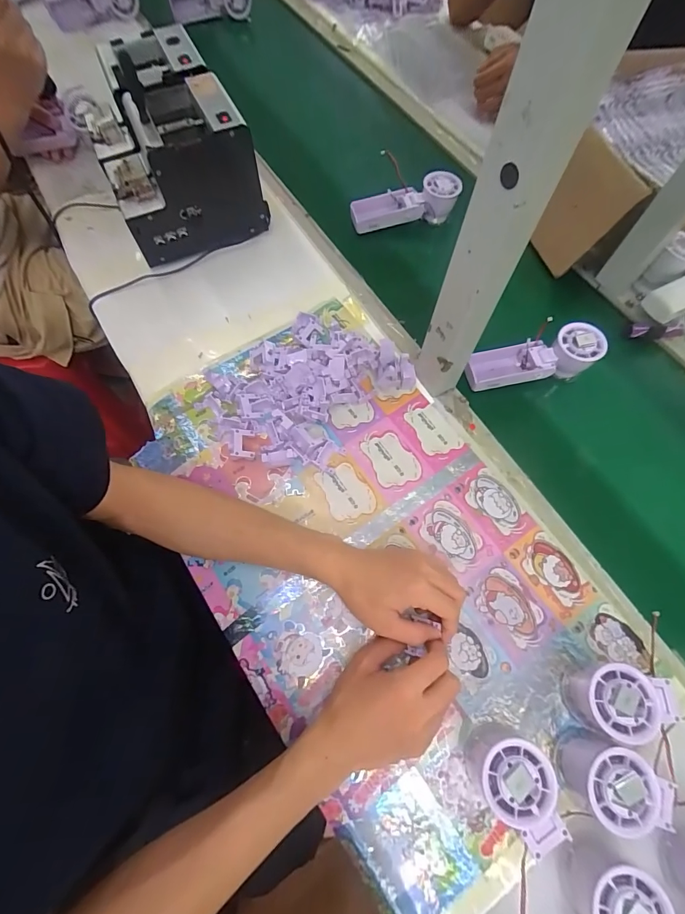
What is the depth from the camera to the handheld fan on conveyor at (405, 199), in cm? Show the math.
Edge pixels: (354, 229), (462, 188)
Real size across the line of sight: about 18.9 cm
Size in pixels = sqrt((462 - 354)^2 + (229 - 188)^2) = 116 px
Focal length: about 400 px
Distance from the camera = focal length * real size / size in pixels = 400 * 18.9 / 116 = 65.2 cm
